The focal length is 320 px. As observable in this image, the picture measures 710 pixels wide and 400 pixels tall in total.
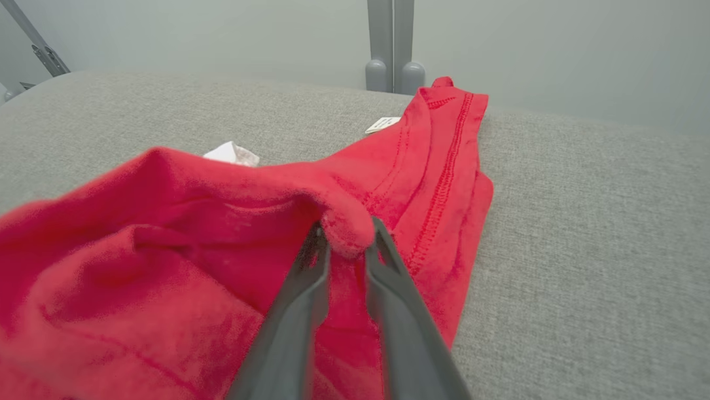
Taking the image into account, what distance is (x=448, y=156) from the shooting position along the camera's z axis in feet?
0.610

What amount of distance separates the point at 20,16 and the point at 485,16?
3.892 ft

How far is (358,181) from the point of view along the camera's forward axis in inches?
6.29

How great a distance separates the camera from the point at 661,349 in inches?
5.46

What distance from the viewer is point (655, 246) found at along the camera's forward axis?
171 mm

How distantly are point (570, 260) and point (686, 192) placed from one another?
99 mm

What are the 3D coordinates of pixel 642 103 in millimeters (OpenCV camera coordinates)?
(409, -138, 473)

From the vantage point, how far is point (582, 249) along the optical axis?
0.172 metres

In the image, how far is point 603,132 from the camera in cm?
24.7

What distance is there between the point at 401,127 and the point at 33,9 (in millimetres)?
1153

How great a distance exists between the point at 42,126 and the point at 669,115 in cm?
79.0

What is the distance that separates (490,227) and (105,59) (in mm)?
1069

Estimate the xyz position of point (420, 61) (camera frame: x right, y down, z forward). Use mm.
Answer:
(108, -230, 547)

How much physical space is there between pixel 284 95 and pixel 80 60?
3.177 feet

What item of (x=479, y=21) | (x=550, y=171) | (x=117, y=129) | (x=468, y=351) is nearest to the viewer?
(x=468, y=351)

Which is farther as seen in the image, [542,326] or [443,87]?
[443,87]

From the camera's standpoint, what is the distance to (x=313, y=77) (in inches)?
25.25

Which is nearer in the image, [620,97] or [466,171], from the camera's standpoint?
[466,171]

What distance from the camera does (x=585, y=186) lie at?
0.202 metres

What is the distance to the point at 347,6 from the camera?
518mm

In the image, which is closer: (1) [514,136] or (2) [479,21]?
(1) [514,136]

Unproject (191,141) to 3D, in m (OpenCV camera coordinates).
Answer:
(-0.135, -0.048, 0.258)

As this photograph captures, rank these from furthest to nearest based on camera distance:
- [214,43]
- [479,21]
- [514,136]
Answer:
[214,43] > [479,21] > [514,136]
